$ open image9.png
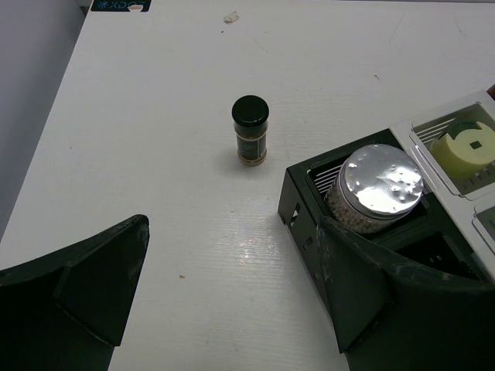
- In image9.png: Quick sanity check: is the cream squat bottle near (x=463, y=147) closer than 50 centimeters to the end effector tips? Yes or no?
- Yes
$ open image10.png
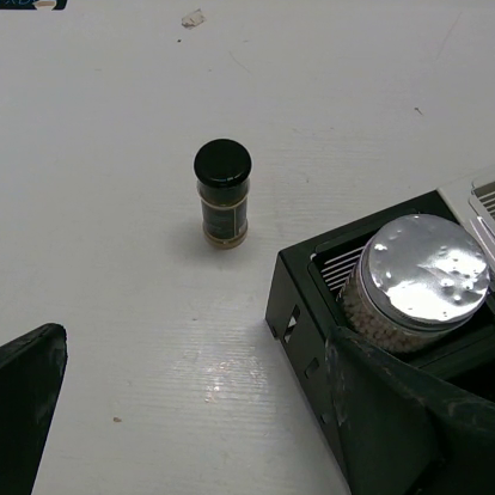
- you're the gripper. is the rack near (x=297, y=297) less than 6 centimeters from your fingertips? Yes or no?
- No
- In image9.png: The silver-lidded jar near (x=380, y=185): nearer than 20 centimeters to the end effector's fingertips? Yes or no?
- Yes
